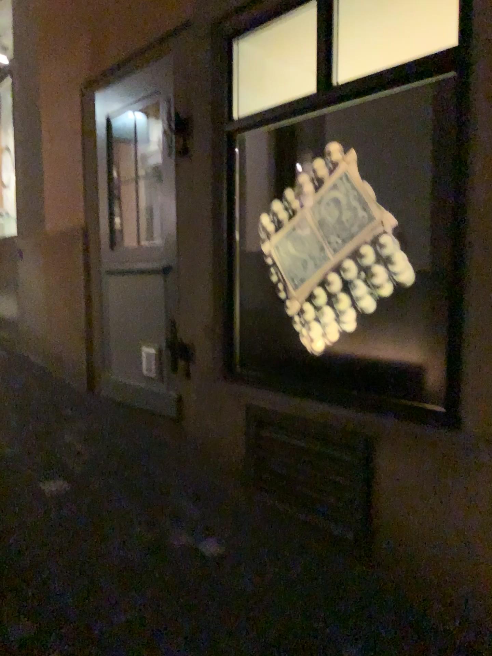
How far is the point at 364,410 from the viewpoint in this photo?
6.75ft

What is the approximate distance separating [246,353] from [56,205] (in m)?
2.19

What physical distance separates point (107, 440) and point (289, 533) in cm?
127

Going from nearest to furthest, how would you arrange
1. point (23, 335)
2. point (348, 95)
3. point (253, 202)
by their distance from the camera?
point (348, 95), point (253, 202), point (23, 335)

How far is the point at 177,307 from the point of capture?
2934 millimetres

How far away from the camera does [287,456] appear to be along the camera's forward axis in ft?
7.43

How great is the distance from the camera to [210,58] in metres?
2.65

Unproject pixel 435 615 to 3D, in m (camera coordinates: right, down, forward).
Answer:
(0.61, 0.95, 1.76)

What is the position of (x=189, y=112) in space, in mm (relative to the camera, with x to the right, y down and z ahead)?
(-278, -1046, 2746)

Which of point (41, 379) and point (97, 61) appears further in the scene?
point (41, 379)

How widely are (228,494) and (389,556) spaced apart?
2.78 feet

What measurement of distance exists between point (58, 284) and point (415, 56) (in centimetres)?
276

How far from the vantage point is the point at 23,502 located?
2.38 m

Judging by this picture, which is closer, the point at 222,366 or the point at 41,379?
the point at 222,366

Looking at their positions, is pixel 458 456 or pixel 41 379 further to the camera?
pixel 41 379

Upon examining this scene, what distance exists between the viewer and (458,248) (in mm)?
1739

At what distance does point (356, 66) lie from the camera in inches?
106

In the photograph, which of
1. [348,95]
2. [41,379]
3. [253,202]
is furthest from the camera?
[41,379]

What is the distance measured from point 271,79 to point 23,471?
2.25 meters

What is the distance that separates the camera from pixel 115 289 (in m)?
3.44

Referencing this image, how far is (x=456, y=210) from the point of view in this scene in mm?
1735

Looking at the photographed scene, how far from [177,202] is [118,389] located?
50.9 inches

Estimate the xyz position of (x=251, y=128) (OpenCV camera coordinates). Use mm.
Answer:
(28, -858, 2434)
